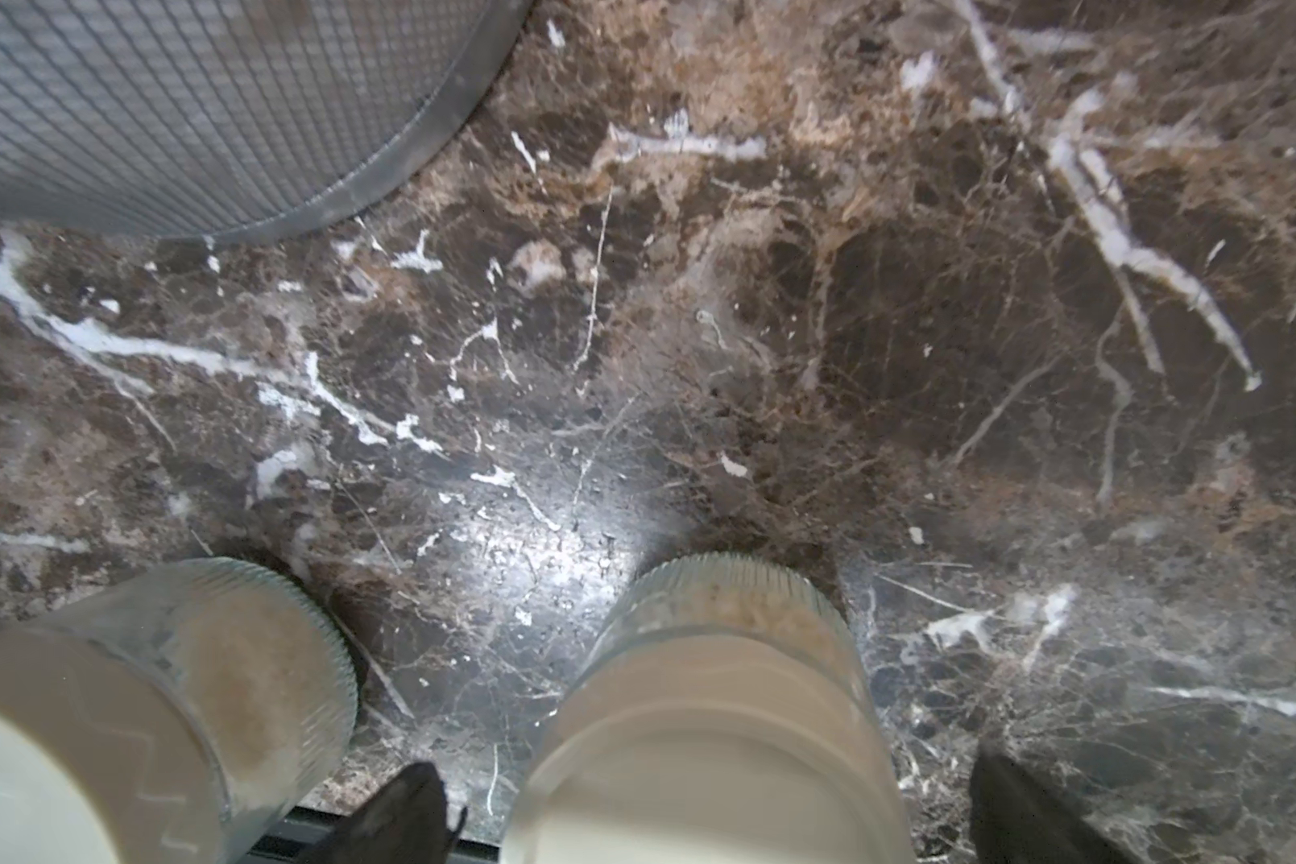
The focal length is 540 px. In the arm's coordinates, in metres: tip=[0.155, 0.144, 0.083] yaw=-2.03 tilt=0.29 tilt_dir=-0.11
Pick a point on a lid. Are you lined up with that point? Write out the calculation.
Lid: at (697, 850)
Spot straight below the gripper: (712, 789)
Error right in the image ≈ -0.002 m
Error up in the image ≈ -0.011 m
Image right, in the arm's axes = (cos(yaw), sin(yaw)) = (cos(-2.03), sin(-2.03)) = (-0.443, -0.896)
Image up, in the arm's axes = (-sin(yaw), cos(yaw)) = (0.896, -0.443)
Move = error right · image right + error up · image up = -0.002 · (-0.443, -0.896) + (-0.011) · (0.896, -0.443) = (-0.009, 0.007) m
Target = tip + move = (0.155, 0.144) + (-0.009, 0.007) = (0.146, 0.151) m
Length of the move = √((-0.009)² + 0.007²) = 0.011 m
Lined up (within 0.02 m)? 0.011 < 0.02, so yes
